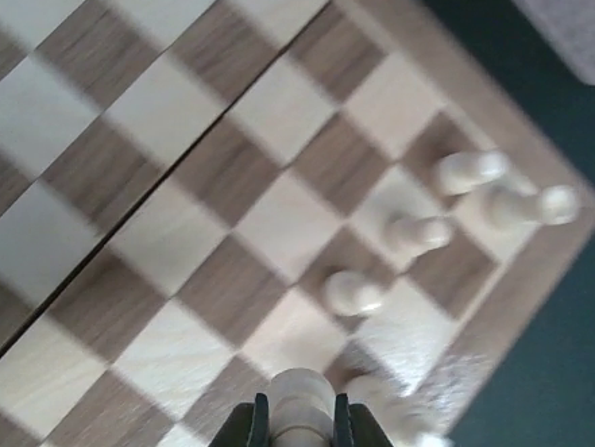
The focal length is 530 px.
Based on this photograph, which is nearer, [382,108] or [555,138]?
[382,108]

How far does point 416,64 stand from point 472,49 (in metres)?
0.051

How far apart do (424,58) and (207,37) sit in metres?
0.083

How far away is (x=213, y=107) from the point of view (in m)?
0.188

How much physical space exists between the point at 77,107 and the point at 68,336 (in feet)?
0.249

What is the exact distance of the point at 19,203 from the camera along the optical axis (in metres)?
0.171

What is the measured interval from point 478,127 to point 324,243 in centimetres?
7.9

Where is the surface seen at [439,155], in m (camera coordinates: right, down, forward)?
(0.055, -0.026, 0.207)

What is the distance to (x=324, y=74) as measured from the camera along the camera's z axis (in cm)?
19.8

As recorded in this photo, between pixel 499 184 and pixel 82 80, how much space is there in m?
0.159

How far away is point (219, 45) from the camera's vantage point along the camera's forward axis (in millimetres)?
190

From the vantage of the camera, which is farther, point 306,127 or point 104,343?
point 306,127

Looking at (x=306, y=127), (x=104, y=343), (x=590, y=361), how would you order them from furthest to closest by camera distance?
(x=590, y=361) > (x=306, y=127) > (x=104, y=343)

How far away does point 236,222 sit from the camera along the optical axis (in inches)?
7.36

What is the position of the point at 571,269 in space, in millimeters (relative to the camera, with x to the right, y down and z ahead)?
(128, 22, 245)

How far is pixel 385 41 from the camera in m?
0.204

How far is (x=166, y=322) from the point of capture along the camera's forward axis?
0.587ft

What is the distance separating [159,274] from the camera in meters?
0.180

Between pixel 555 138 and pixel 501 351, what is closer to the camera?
pixel 501 351

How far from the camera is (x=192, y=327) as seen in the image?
0.594 ft

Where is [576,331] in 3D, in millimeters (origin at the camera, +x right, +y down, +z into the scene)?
(131, 50, 243)

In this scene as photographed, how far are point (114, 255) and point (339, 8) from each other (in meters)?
0.122

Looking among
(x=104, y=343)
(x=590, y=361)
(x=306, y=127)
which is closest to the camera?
(x=104, y=343)
